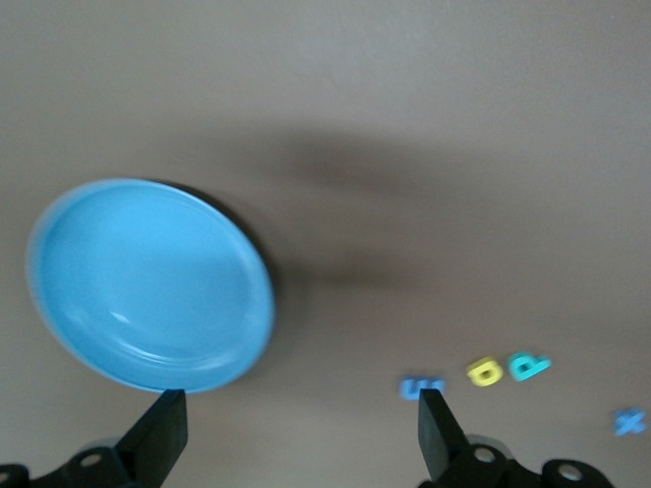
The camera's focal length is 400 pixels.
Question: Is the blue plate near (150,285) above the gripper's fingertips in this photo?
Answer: Yes.

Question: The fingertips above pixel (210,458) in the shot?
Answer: Yes.

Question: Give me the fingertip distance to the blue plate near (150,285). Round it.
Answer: It measures 0.23 meters.

